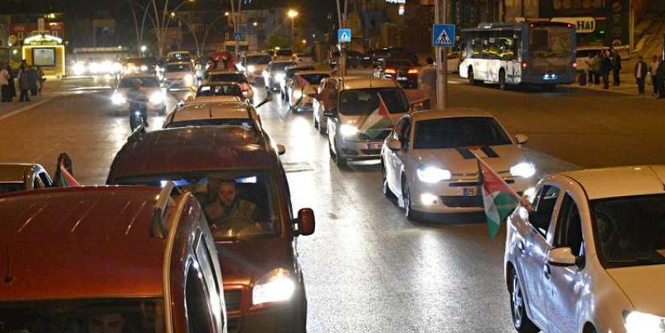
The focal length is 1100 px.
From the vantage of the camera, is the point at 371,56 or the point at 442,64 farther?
the point at 371,56

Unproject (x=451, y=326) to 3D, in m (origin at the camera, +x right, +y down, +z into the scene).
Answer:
(1.04, 1.40, 9.62)

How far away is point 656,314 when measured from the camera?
22.0ft

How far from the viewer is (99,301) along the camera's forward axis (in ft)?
12.5

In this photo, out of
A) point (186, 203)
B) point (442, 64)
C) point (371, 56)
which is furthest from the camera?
point (371, 56)

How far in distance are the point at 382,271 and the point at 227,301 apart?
4.91 meters

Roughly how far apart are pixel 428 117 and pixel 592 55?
45.7 meters

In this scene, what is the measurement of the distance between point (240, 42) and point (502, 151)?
61.9 metres

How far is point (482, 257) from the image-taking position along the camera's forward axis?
12995mm

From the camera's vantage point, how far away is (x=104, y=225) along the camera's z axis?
4.33 metres

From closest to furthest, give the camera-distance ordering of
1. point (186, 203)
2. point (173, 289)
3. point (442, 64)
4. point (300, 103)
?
point (173, 289), point (186, 203), point (442, 64), point (300, 103)

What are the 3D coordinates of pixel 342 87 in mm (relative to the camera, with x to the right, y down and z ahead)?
(221, -1824, 25364)

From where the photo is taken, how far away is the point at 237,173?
28.8 ft

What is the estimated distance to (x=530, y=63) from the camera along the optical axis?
4923 cm

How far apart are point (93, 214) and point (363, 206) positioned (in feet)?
42.9

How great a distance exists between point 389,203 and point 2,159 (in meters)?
11.3

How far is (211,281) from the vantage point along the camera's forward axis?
16.5ft

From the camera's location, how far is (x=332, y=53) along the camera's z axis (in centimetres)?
7864

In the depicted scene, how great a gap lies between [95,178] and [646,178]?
14.0 m

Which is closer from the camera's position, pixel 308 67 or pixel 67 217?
pixel 67 217

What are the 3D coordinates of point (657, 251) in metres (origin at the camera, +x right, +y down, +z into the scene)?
(2.27, 0.59, 7.64)

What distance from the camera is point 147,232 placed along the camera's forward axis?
168 inches

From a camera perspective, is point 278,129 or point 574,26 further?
point 574,26
